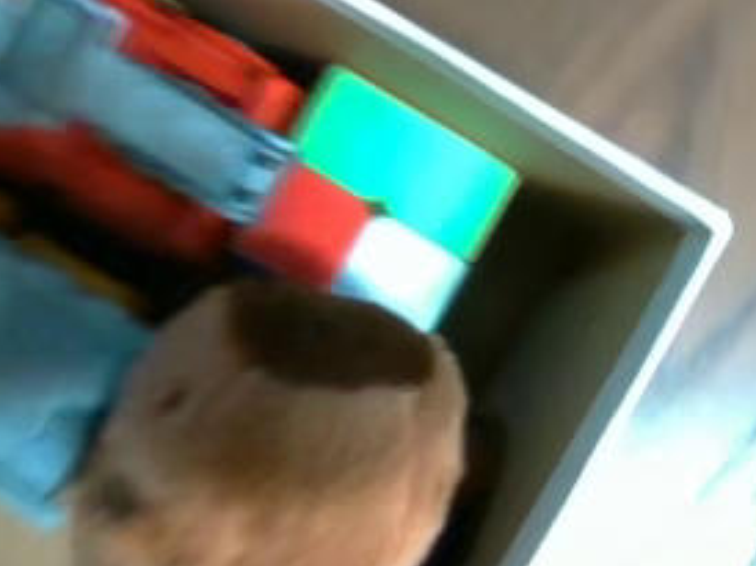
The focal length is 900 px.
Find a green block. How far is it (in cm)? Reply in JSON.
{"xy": [376, 147], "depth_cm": 19.9}
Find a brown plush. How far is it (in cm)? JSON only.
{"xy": [271, 473], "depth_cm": 15.0}
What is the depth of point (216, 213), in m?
0.18
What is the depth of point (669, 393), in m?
0.26
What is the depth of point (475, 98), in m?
0.17
